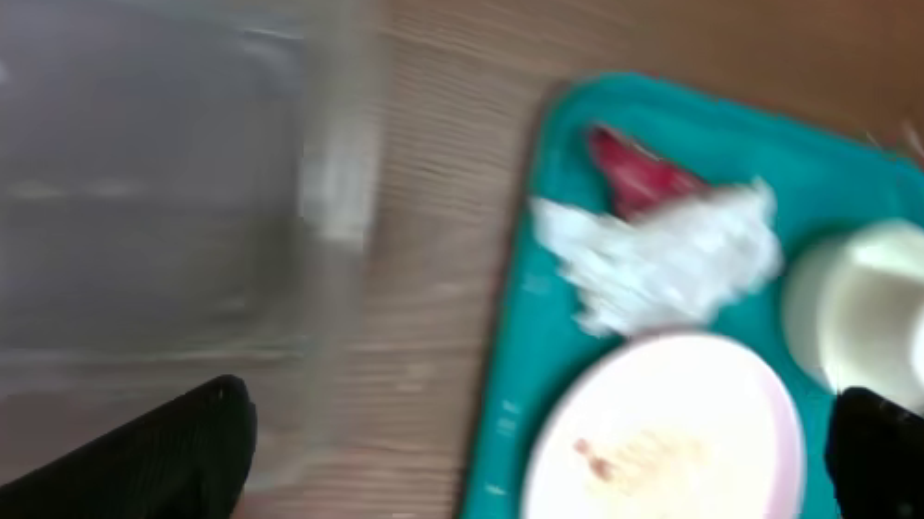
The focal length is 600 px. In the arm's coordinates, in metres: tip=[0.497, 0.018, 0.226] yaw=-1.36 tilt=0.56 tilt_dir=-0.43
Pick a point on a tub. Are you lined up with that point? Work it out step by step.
Tub: at (134, 178)
Going straight down, the gripper lands at: (382, 254)
Gap right in the image ≈ -0.111 m
Gap up in the image ≈ 0.037 m
Image right, in the arm's axes = (cos(yaw), sin(yaw)) = (cos(-1.36), sin(-1.36)) = (0.209, -0.978)
Image up, in the arm's axes = (-sin(yaw), cos(yaw)) = (0.978, 0.209)
Move = gap right · image right + gap up · image up = -0.111 · (0.209, -0.978) + 0.037 · (0.978, 0.209) = (0.013, 0.116) m
Target = tip + move = (0.497, 0.018) + (0.013, 0.116) = (0.510, 0.134) m
Length of the move = √(0.013² + 0.116²) = 0.117 m
Lined up (within 0.02 m)? 0.117 ≥ 0.02, so no
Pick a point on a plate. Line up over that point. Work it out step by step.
Plate: at (669, 445)
Going straight down, the gripper lands at: (382, 254)
Gap right in the image ≈ 0.168 m
Gap up in the image ≈ -0.121 m
Image right, in the arm's axes = (cos(yaw), sin(yaw)) = (cos(-1.36), sin(-1.36)) = (0.209, -0.978)
Image up, in the arm's axes = (-sin(yaw), cos(yaw)) = (0.978, 0.209)
Move = gap right · image right + gap up · image up = 0.168 · (0.209, -0.978) + (-0.121) · (0.978, 0.209) = (-0.083, -0.190) m
Target = tip + move = (0.497, 0.018) + (-0.083, -0.190) = (0.414, -0.172) m
Length of the move = √((-0.083)² + (-0.190)²) = 0.207 m
Already lined up (within 0.02 m)? 0.207 ≥ 0.02, so no
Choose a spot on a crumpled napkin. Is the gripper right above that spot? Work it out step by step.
Crumpled napkin: at (667, 254)
Going straight down, the gripper lands at: (382, 254)
Gap right in the image ≈ 0.150 m
Gap up in the image ≈ -0.001 m
Image right, in the arm's axes = (cos(yaw), sin(yaw)) = (cos(-1.36), sin(-1.36)) = (0.209, -0.978)
Image up, in the arm's axes = (-sin(yaw), cos(yaw)) = (0.978, 0.209)
Move = gap right · image right + gap up · image up = 0.150 · (0.209, -0.978) + (-0.001) · (0.978, 0.209) = (0.030, -0.147) m
Target = tip + move = (0.497, 0.018) + (0.030, -0.147) = (0.527, -0.129) m
Length of the move = √(0.030² + (-0.147)²) = 0.150 m
Lined up (within 0.02 m)? 0.150 ≥ 0.02, so no
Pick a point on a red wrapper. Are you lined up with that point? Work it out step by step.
Red wrapper: at (632, 169)
Going straight down, the gripper lands at: (382, 254)
Gap right in the image ≈ 0.126 m
Gap up in the image ≈ 0.046 m
Image right, in the arm's axes = (cos(yaw), sin(yaw)) = (cos(-1.36), sin(-1.36)) = (0.209, -0.978)
Image up, in the arm's axes = (-sin(yaw), cos(yaw)) = (0.978, 0.209)
Move = gap right · image right + gap up · image up = 0.126 · (0.209, -0.978) + 0.046 · (0.978, 0.209) = (0.071, -0.114) m
Target = tip + move = (0.497, 0.018) + (0.071, -0.114) = (0.568, -0.096) m
Length of the move = √(0.071² + (-0.114)²) = 0.134 m
Lined up (within 0.02 m)? 0.134 ≥ 0.02, so no
